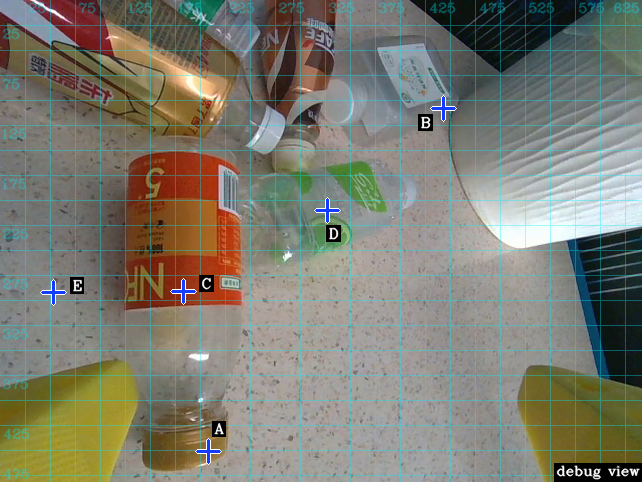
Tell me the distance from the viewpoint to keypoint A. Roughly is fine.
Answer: 18 centimeters.
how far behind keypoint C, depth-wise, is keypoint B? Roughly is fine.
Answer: 22 centimeters.
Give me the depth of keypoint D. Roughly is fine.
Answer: 24 centimeters.
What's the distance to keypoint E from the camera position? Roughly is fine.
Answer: 19 centimeters.
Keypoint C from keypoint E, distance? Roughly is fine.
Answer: 7 centimeters.
